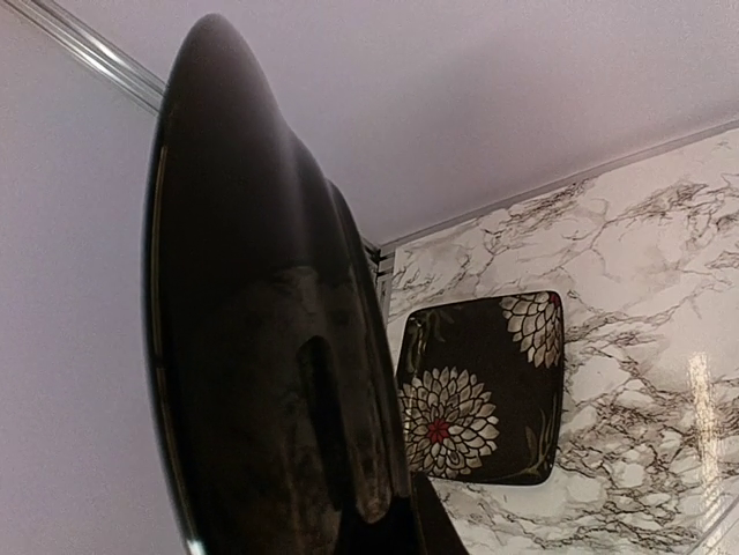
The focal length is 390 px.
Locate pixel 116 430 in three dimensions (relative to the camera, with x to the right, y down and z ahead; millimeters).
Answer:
(-244, 136, 292)

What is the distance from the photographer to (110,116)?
0.359m

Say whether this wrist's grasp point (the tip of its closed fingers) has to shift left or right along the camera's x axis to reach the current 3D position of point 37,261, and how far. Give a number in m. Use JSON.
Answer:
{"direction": "left", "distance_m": 0.319}

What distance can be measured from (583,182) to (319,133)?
13.18 inches

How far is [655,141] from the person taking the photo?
0.369 metres

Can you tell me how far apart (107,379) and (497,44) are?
500mm

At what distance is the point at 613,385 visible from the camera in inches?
12.00

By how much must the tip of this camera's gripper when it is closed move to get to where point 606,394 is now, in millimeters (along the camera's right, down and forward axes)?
(209, 47, 212)

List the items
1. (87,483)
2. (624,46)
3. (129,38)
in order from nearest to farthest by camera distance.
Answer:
(87,483) → (624,46) → (129,38)

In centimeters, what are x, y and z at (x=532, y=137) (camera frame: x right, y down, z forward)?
(18.5, -17.5, 41.5)

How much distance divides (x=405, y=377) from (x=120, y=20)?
0.554 metres

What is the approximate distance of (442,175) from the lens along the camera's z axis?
0.493 metres

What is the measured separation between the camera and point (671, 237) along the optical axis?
319 mm

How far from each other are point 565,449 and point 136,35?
641 mm

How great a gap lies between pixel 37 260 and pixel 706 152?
70.9 cm

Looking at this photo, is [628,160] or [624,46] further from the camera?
[628,160]

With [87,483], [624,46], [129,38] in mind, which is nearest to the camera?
[87,483]

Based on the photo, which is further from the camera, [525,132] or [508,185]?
[508,185]

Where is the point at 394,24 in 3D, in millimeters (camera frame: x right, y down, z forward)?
(17, -257, 328)

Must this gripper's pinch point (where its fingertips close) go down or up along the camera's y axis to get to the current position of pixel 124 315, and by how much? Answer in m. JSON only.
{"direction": "up", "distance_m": 0.023}

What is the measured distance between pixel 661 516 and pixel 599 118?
40.8 centimetres

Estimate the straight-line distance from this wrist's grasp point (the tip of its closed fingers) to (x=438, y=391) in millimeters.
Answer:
336

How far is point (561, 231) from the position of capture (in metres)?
0.416

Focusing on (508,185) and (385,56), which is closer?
(385,56)

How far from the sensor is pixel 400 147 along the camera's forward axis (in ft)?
1.524

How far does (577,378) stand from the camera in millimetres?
332

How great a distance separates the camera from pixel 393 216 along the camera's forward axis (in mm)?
576
